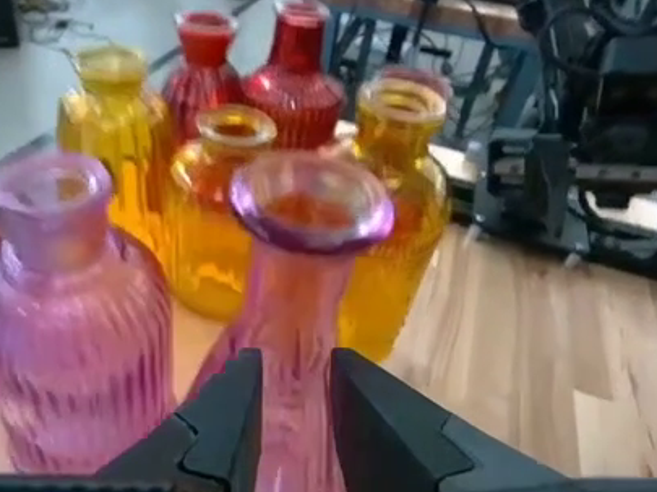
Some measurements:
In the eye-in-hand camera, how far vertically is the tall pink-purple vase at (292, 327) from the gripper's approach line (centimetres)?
up by 0.5

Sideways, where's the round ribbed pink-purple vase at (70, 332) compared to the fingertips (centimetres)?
left by 5.9

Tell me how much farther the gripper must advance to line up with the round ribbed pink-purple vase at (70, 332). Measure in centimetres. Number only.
3.0

